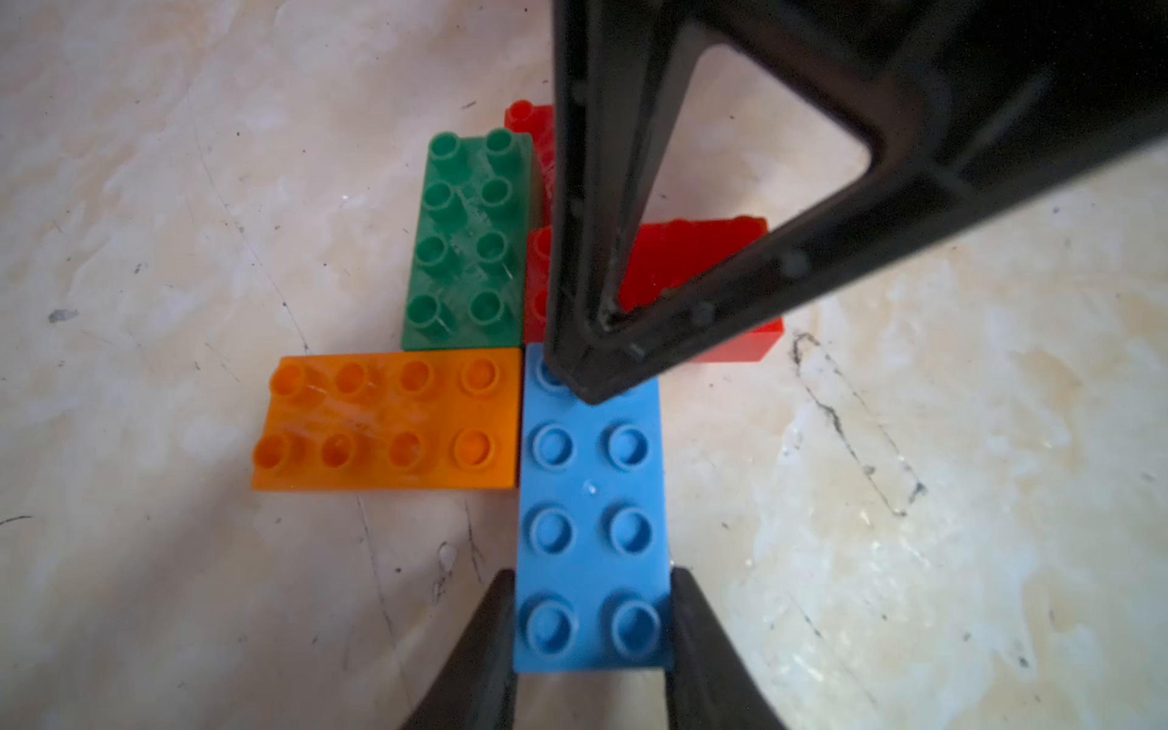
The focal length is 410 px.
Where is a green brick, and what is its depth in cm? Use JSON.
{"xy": [466, 241], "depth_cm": 11.0}
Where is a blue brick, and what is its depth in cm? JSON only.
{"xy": [591, 494], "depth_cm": 8.6}
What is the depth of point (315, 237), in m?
0.163
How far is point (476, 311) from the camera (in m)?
0.101
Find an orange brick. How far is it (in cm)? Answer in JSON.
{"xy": [384, 424], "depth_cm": 9.6}
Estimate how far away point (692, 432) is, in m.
0.128
